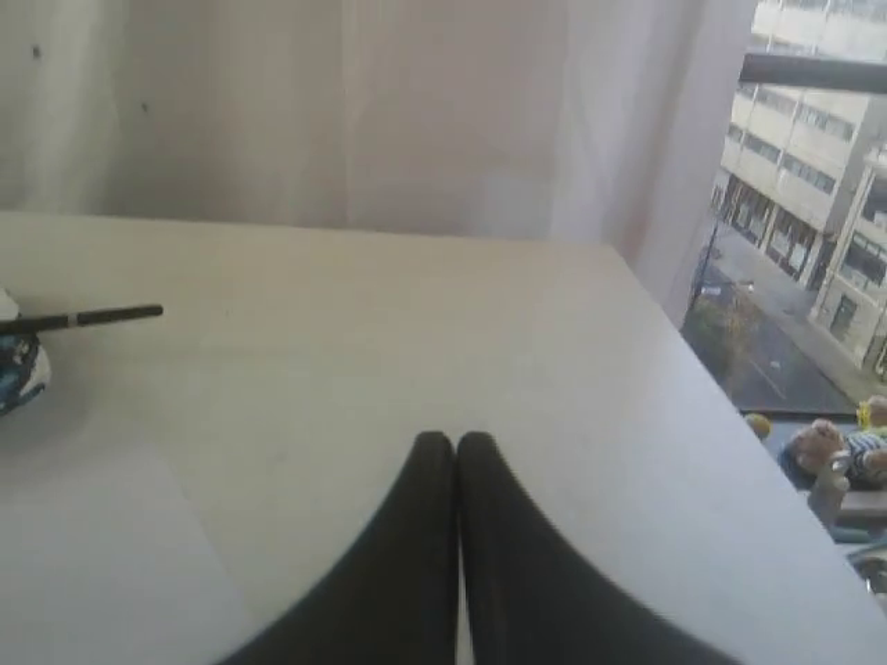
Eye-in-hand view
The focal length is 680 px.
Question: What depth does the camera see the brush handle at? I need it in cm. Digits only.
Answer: 47.3

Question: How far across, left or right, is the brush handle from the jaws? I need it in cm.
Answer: left 23.2

